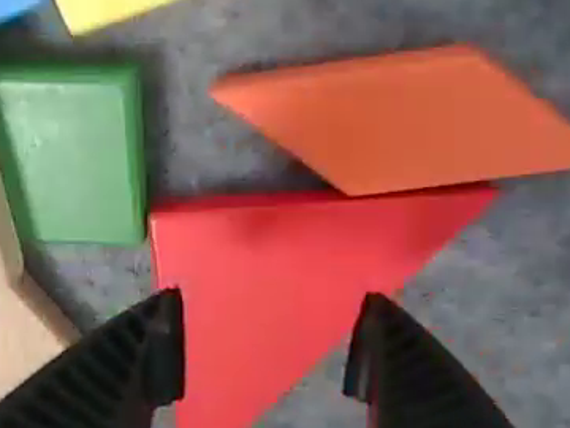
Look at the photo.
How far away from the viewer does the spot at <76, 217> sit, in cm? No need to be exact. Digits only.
14
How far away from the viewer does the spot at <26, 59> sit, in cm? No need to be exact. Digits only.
13
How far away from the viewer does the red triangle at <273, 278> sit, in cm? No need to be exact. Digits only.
15
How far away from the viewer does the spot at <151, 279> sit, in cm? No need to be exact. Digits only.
16
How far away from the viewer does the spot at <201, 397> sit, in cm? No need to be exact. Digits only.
16
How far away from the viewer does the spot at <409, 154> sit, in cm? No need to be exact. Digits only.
14
